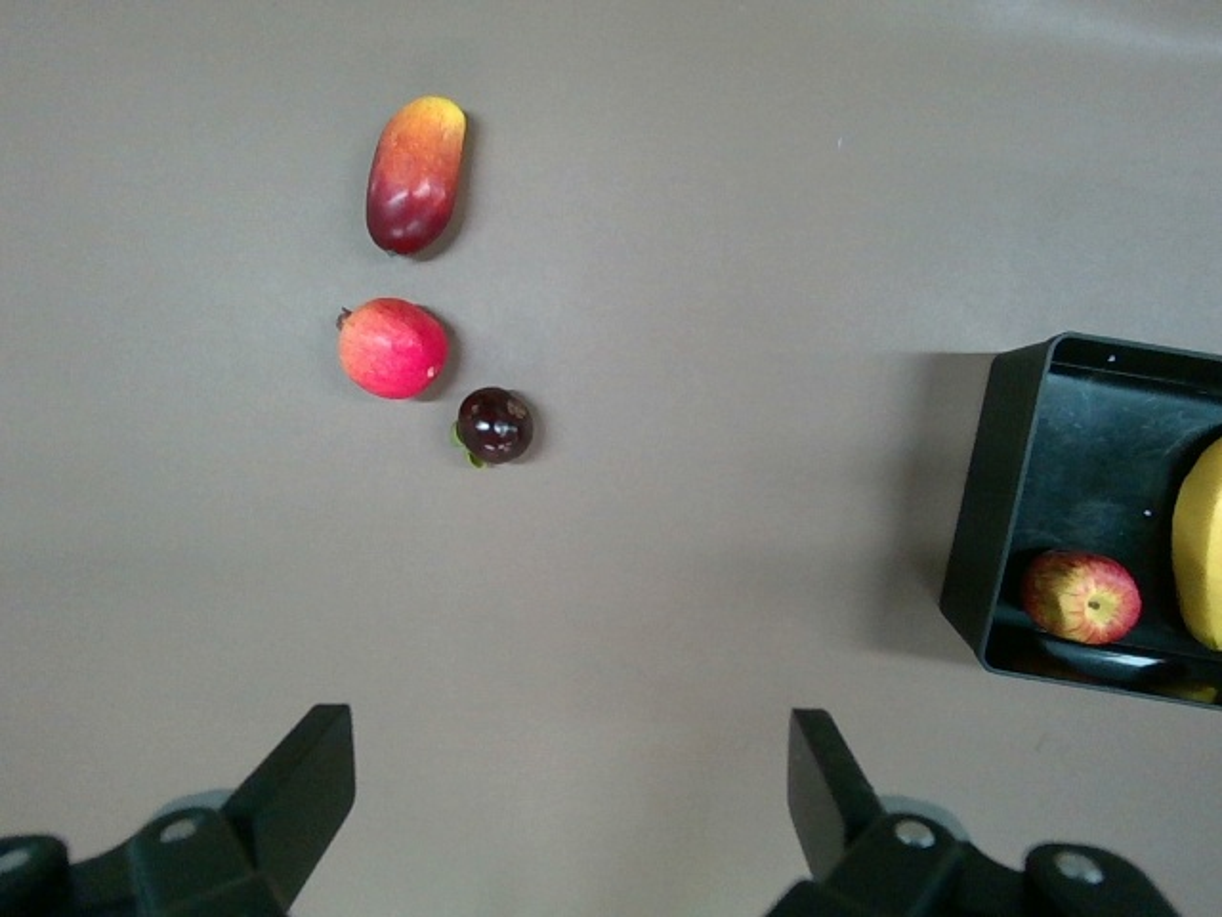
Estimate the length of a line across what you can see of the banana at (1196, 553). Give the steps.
Physical span ≈ 14.4 cm
Opposite edges: (1196, 461), (1196, 639)
Apparent span = 639 - 461 = 178 px
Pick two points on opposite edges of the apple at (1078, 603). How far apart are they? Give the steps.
Physical span ≈ 6.8 cm
Opposite edges: (1069, 639), (1093, 552)
Apparent span = √((1093 - 1069)² + (639 - 552)²) = 90 px
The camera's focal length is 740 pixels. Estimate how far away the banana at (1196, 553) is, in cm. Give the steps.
Distance from the camera = focal length × physical span / apparent span = 740 × 14.4 / 178 = 59.9 cm
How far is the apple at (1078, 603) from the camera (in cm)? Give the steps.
Distance from the camera = focal length × physical span / apparent span = 740 × 6.8 / 90 = 55.9 cm
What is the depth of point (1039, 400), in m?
0.496
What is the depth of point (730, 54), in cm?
57.5
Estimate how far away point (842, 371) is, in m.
0.601
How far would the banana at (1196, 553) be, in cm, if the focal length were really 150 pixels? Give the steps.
Distance from the camera = focal length × physical span / apparent span = 150 × 14.4 / 178 = 12.1 cm
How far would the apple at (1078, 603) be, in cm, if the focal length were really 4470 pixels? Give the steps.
Distance from the camera = focal length × physical span / apparent span = 4470 × 6.8 / 90 = 337.7 cm
